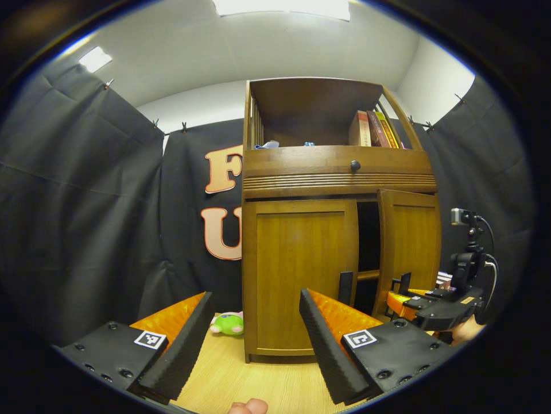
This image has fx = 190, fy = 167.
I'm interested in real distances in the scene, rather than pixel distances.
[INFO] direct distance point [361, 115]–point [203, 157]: 0.88 metres
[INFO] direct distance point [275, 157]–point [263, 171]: 0.05 metres
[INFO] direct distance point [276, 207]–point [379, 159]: 0.32 metres
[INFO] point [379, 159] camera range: 0.42 metres
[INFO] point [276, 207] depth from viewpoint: 0.43 metres
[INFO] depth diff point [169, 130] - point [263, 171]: 0.64 metres
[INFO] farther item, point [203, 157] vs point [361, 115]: point [203, 157]
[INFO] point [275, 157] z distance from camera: 0.46 metres
